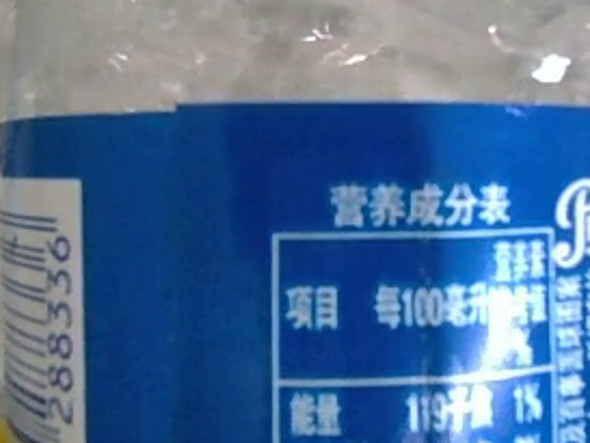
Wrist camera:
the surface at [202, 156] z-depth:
54 millimetres.
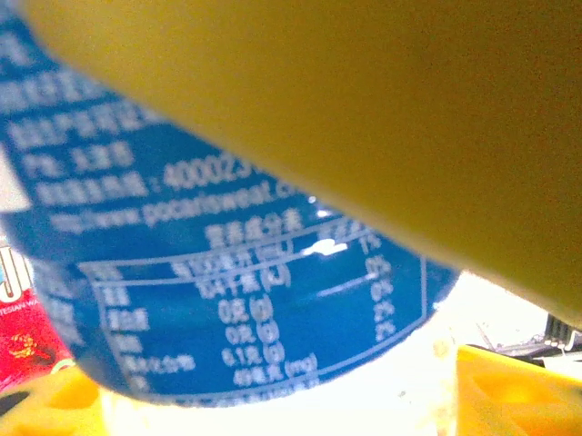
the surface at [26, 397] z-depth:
62 millimetres.
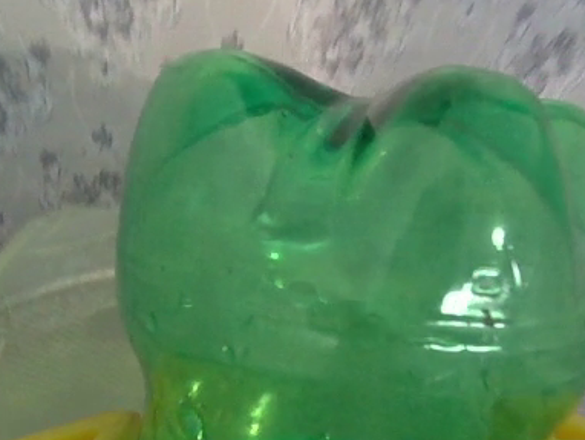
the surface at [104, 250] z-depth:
241 millimetres.
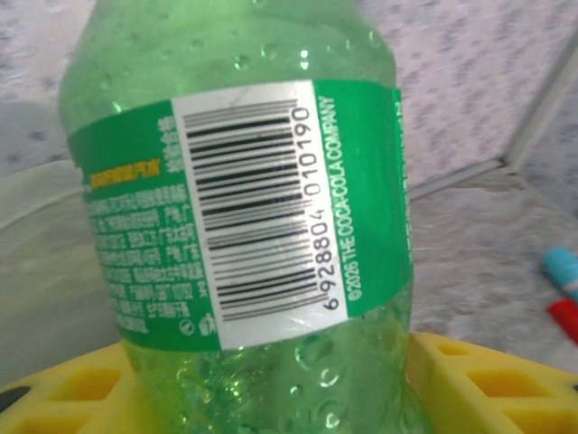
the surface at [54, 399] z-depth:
62 millimetres.
